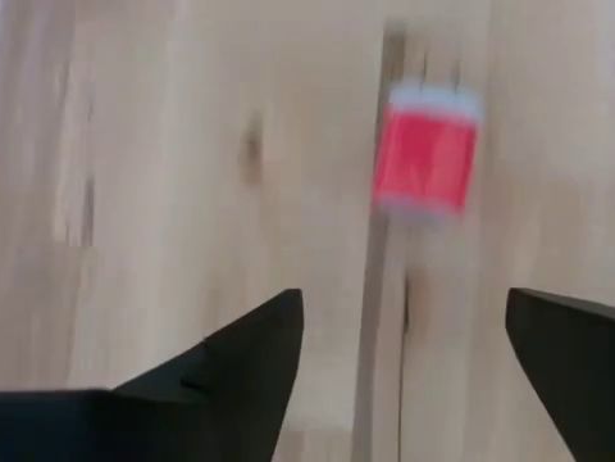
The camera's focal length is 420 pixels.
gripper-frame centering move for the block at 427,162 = 10 mm right, 30 mm up
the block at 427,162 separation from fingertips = 51 mm
